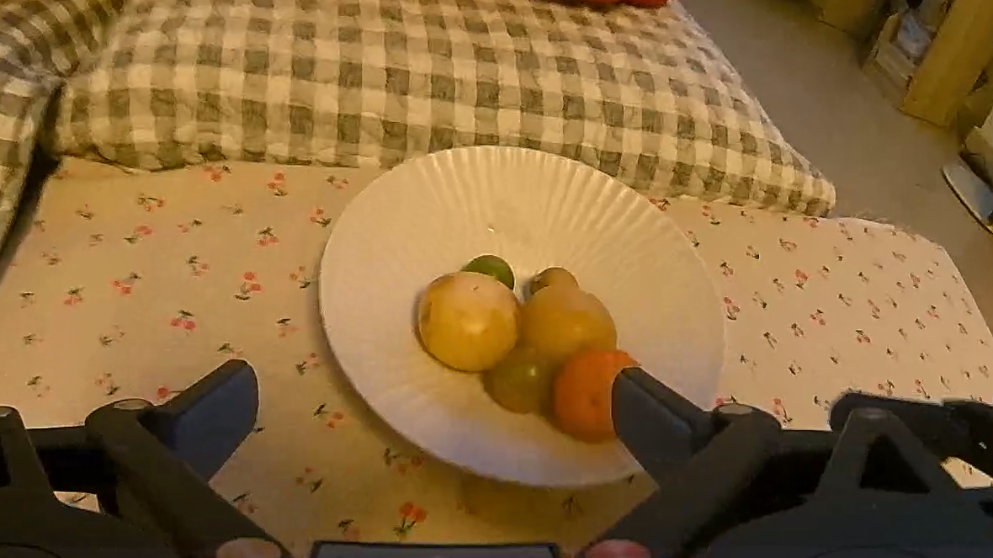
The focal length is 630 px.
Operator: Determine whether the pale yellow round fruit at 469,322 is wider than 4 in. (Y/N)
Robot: N.
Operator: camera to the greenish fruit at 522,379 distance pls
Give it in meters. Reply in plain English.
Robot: The greenish fruit at 522,379 sits 0.276 m from the camera.
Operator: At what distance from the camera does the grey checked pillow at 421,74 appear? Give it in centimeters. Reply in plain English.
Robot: Looking through the camera, the grey checked pillow at 421,74 is about 40.0 cm away.
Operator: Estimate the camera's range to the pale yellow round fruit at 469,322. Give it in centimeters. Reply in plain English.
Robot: The pale yellow round fruit at 469,322 lies at roughly 28.4 cm from the camera.
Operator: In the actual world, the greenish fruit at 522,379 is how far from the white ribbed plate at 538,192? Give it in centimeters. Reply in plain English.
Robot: The vector from the greenish fruit at 522,379 to the white ribbed plate at 538,192 has a length of 13.5 cm.
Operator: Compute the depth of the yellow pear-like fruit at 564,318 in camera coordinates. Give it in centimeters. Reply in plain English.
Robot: Along the camera's viewing axis, the yellow pear-like fruit at 564,318 is 28.6 cm out.
